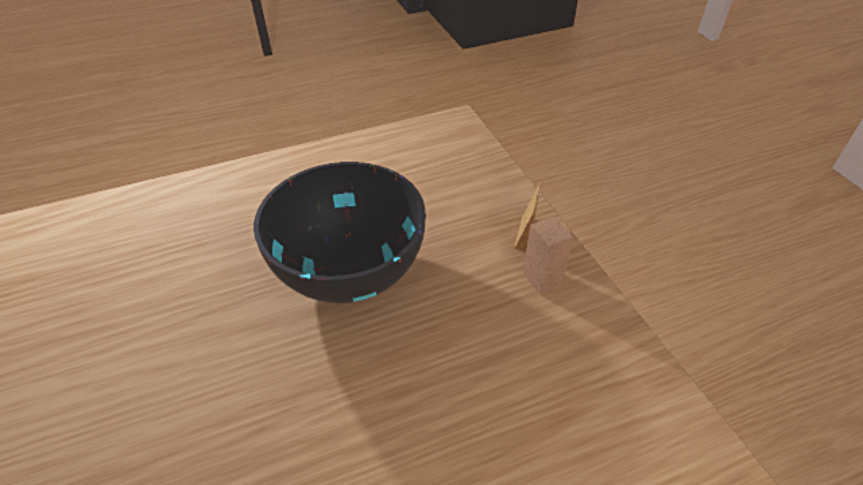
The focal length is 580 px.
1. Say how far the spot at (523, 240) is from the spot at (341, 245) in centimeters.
19.1
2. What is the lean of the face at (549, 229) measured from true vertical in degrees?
90
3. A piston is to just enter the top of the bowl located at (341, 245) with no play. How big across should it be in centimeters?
14.9
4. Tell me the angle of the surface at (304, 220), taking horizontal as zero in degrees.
59
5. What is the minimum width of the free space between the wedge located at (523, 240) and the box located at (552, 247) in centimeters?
2.5
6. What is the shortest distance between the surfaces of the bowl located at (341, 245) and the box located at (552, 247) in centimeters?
9.8
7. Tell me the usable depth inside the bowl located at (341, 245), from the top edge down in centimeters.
7.8
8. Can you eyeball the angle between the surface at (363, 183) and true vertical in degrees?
13
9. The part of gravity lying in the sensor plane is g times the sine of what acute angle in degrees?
44
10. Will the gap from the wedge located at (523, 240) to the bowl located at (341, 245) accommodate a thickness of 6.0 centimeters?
yes
